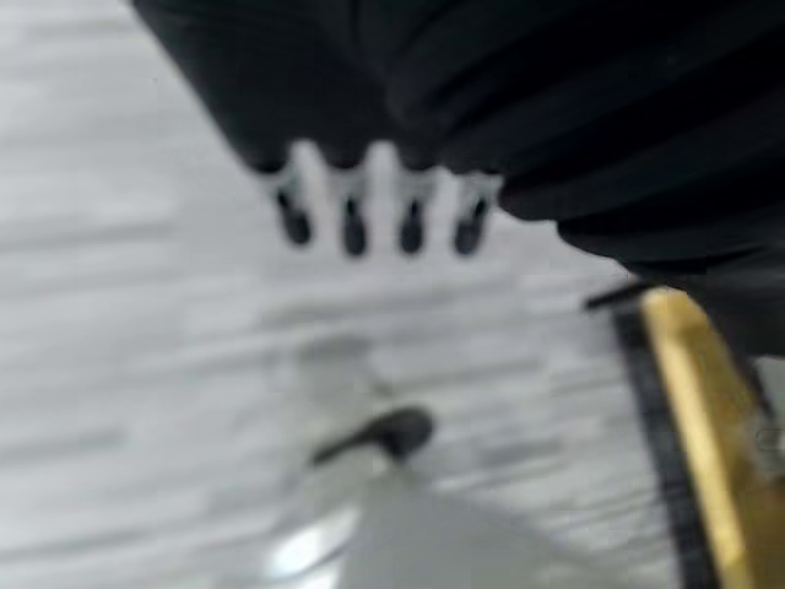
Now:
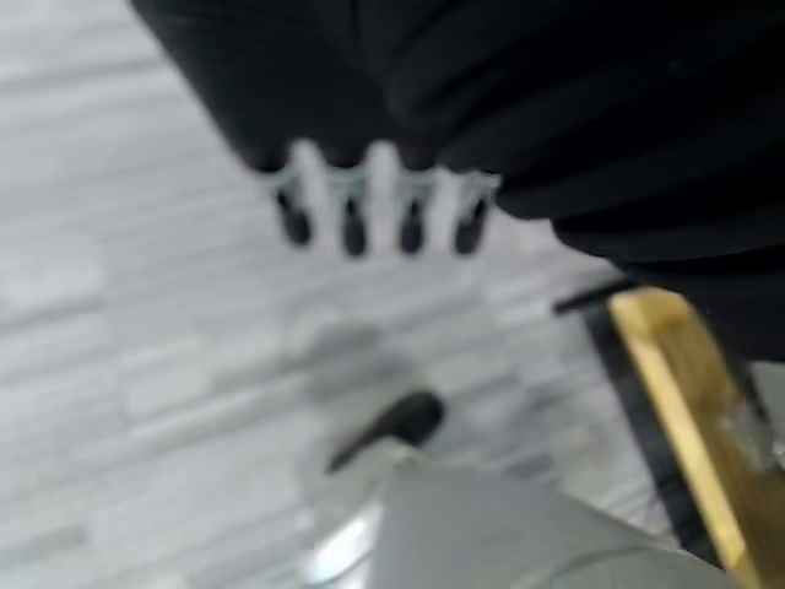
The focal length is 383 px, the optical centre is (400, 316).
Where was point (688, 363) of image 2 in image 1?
[712, 367]
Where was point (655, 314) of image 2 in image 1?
[686, 314]
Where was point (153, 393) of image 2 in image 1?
[207, 317]
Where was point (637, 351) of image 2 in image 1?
[663, 350]
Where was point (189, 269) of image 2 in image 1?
[254, 212]
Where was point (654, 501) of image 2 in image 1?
[657, 502]
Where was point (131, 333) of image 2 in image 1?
[194, 260]
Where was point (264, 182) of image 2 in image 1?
on the gripper
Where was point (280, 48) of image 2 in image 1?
on the gripper
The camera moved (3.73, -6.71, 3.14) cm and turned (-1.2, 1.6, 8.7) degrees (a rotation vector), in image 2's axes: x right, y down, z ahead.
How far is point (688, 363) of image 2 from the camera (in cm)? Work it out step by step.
In image 1: (712, 367)
Lens distortion: small
Corrected for the turn = (712, 367) rotated by (1.2, -1.6, -8.7) degrees = (698, 312)
Disparity in y = 312 - 363 = -51 px
Pixels from centre = 312 - 316 = -4 px
Depth = (focal length · move down - pixels from centre · move ahead) / disparity = (383 · (-6.71) - (-4) · 3.14) / (-51) = (-2569.93 - (-12.56)) / (-51) = -2557.37 / (-51) = 50.1 cm
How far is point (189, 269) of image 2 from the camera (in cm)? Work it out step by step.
In image 1: (254, 212)
Lens distortion: small
Corrected for the turn = (254, 212) rotated by (1.2, -1.6, -8.7) degrees = (226, 227)
Disparity in y = 227 - 269 = -42 px
Pixels from centre = 227 - 316 = -89 px
Depth = (focal length · move down - pixels from centre · move ahead) / disparity = (383 · (-6.71) - (-89) · 3.14) / (-42) = (-2569.93 - (-279.46)) / (-42) = -2290.47 / (-42) = 54.5 cm
